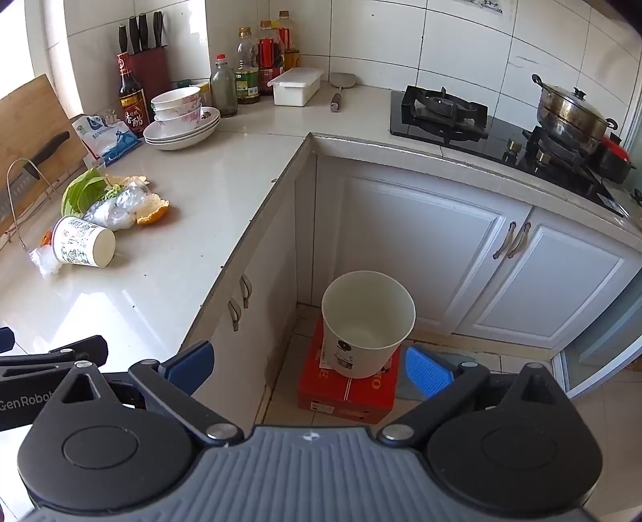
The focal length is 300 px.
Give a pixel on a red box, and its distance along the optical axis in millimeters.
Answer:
(345, 391), 864 millimeters

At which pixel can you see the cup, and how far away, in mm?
(82, 247), 300 mm

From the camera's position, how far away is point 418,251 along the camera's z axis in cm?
84.3

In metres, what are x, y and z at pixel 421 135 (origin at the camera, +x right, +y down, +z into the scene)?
(0.251, -0.332, 0.619)

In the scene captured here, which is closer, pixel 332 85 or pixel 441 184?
pixel 441 184

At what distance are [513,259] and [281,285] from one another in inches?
28.19

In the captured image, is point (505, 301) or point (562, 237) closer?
point (562, 237)

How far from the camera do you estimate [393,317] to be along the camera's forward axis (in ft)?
2.732

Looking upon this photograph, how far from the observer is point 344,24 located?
76.7 centimetres

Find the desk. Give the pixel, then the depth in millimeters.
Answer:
(180, 225), 396 millimeters

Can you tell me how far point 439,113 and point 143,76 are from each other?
0.815 metres

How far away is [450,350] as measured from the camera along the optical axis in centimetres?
114.7

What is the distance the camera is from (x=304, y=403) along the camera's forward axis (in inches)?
37.08

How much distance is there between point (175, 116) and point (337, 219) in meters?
0.515

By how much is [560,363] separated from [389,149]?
50.86 inches

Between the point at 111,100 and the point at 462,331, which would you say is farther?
the point at 462,331

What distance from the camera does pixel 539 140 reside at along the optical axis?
2.222 ft

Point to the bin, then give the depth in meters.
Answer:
[367, 321], 0.909 meters

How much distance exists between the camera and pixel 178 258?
354mm

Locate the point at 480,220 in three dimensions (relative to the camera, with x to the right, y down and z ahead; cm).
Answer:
(43.9, -14.9, 69.7)

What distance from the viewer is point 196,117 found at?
0.540m
